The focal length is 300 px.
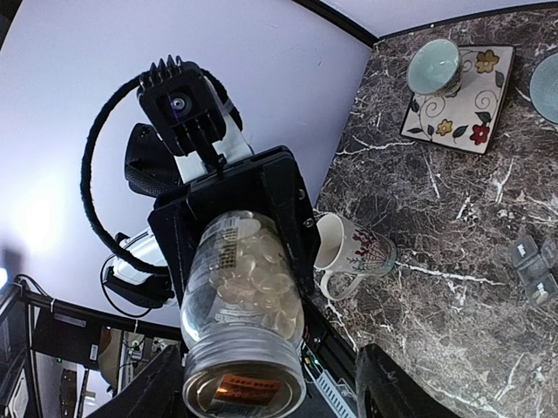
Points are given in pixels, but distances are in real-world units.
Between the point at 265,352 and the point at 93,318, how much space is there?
848mm

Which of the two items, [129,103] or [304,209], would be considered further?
[129,103]

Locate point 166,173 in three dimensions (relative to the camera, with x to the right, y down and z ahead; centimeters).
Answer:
(-9.1, -3.1, 25.0)

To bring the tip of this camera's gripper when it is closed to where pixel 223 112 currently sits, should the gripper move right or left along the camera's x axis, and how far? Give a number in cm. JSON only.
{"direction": "left", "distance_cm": 2.7}

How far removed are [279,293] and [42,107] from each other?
0.759m

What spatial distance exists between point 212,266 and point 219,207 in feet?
0.236

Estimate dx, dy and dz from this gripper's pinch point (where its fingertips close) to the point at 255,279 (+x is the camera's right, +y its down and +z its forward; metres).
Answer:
(-0.006, -0.026, 0.015)

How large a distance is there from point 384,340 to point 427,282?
0.126 meters

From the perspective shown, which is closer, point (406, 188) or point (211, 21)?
point (406, 188)

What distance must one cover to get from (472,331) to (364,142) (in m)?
0.479

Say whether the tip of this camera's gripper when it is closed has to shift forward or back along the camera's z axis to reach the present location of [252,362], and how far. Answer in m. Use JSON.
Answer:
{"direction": "back", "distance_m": 0.018}

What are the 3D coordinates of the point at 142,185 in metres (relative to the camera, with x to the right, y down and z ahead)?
(-0.123, -0.023, 0.267)

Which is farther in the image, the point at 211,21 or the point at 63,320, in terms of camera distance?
the point at 63,320

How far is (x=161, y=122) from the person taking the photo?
146mm

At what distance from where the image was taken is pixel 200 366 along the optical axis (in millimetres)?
78

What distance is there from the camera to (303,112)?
76.2 cm

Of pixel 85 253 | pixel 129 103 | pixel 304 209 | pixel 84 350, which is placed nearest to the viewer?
pixel 304 209

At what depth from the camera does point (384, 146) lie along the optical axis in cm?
60.1

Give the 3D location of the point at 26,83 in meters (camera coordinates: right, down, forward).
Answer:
(-0.595, -0.308, 0.512)

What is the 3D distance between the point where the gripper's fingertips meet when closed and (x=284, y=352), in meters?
0.014

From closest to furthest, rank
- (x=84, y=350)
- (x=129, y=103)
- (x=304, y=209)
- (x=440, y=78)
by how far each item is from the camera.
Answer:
(x=304, y=209) → (x=440, y=78) → (x=129, y=103) → (x=84, y=350)

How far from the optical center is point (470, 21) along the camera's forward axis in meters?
0.423

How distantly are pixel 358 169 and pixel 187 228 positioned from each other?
562 mm

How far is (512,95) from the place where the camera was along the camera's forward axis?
1.107 ft

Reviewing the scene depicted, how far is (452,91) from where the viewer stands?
1.434 ft

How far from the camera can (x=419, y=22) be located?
1.841ft

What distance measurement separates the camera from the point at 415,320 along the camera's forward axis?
41.6 cm
